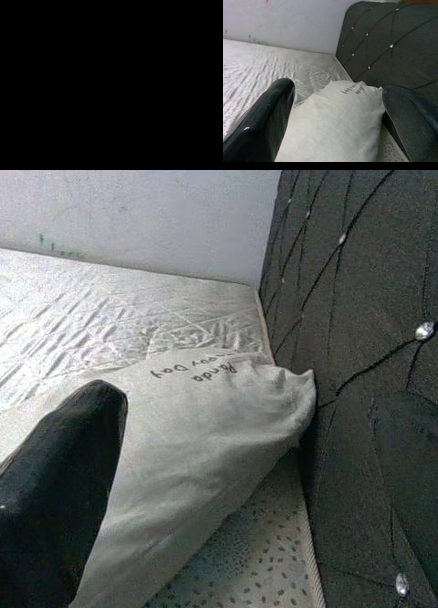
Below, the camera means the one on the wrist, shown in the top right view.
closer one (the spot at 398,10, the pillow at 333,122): The pillow at 333,122.
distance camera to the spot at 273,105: 6.9 cm.
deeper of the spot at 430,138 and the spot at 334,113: The spot at 334,113.
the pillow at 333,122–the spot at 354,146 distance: 9.1 cm.
